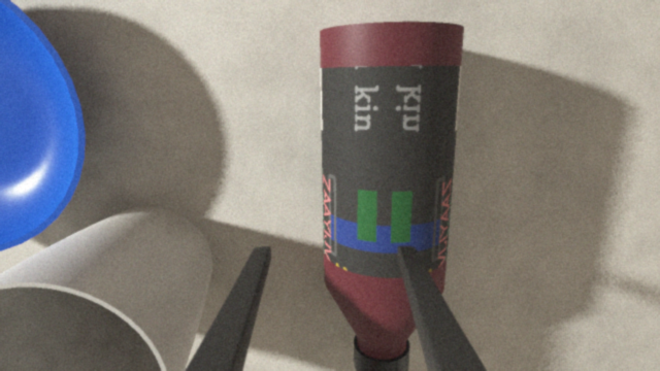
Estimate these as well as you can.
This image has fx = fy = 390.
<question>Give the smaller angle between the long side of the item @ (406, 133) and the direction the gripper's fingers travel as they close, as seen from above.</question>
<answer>90°.</answer>
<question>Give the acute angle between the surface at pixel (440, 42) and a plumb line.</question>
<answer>63°.</answer>
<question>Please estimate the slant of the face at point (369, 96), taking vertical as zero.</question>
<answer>66°.</answer>
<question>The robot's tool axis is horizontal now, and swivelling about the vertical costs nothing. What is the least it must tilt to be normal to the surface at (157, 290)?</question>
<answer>3°.</answer>
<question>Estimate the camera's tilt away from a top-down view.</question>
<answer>16°.</answer>
